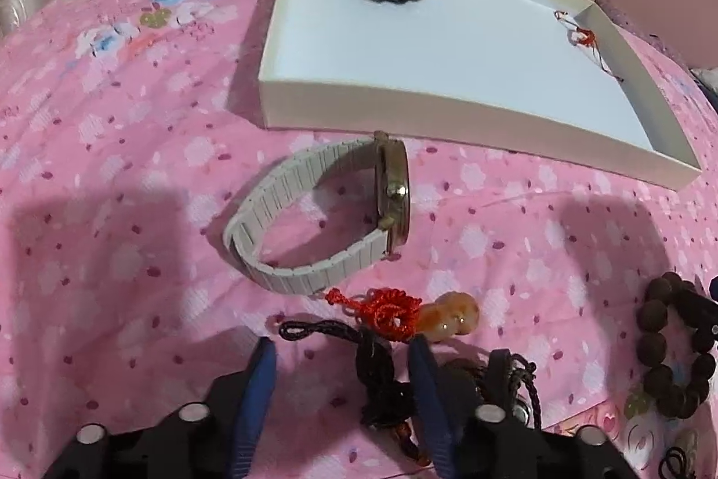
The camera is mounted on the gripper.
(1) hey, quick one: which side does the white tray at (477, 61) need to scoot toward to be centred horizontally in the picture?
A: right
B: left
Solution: B
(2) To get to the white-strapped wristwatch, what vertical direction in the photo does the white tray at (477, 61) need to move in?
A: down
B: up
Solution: A
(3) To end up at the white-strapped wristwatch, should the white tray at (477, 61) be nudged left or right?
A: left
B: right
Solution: A
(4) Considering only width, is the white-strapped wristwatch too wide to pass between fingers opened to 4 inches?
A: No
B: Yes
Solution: A
